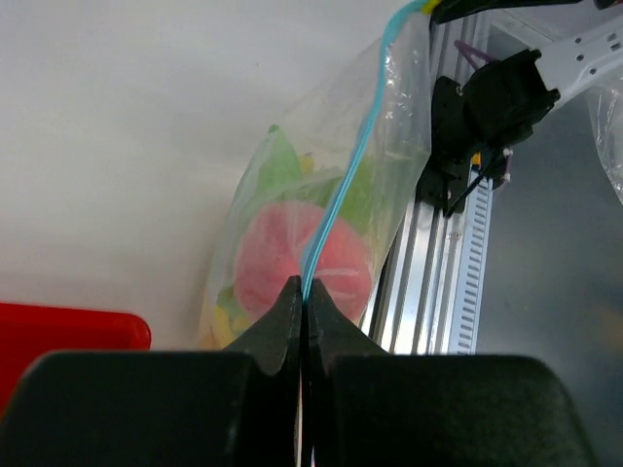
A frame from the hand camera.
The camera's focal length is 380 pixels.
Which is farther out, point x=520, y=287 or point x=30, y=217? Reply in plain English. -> Point x=520, y=287 is further away.
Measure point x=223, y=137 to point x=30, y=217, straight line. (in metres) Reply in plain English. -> About 0.198 m apart.
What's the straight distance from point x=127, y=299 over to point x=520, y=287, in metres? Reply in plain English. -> About 0.482 m, straight-line.
